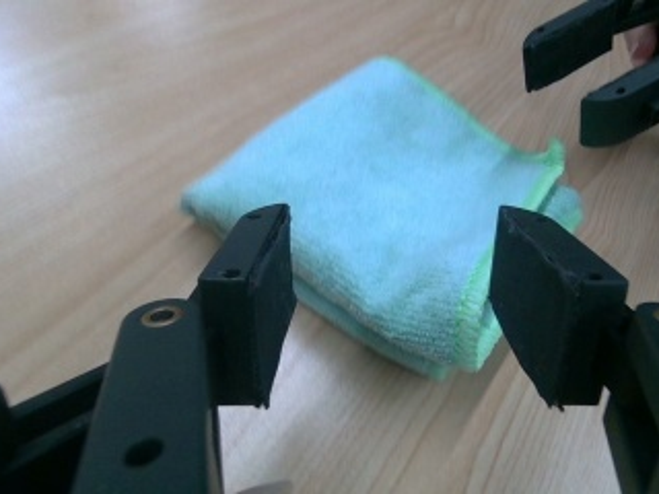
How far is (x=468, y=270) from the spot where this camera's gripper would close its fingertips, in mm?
35

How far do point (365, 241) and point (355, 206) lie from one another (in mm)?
18

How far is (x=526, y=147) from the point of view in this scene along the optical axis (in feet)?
0.774

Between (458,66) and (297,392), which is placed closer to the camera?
(297,392)

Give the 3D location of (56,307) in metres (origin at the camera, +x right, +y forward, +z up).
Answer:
(-0.094, 0.160, -0.021)

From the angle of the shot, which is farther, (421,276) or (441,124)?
(441,124)

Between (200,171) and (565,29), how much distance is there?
0.536 feet

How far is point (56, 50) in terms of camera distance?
24.7 centimetres

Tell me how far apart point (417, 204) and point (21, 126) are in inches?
7.15

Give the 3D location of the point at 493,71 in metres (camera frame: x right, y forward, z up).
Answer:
(0.105, 0.277, 0.113)

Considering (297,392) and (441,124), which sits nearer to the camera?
(297,392)

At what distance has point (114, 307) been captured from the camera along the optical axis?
0.162m

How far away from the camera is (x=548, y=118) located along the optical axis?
253 mm

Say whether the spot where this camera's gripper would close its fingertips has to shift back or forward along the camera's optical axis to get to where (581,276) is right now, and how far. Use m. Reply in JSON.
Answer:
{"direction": "back", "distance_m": 0.047}

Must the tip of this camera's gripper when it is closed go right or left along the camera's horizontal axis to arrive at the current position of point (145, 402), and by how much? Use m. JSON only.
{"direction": "left", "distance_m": 0.040}

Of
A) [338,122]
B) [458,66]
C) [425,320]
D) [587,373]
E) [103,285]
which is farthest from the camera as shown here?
[458,66]

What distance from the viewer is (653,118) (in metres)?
0.145

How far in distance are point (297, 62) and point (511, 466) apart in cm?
22.9

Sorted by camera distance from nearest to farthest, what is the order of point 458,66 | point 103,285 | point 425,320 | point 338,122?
point 425,320
point 103,285
point 338,122
point 458,66

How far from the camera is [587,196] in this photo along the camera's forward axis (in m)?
0.216

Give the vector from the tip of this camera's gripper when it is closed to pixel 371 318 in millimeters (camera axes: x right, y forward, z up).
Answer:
(-5, 32, -16)

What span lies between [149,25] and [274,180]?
171 mm

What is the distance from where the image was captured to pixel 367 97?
0.205m

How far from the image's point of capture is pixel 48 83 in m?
0.231

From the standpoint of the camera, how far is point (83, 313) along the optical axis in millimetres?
160

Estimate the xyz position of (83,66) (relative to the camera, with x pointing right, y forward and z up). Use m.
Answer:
(-0.128, 0.242, 0.094)

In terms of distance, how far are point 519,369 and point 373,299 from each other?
65 mm
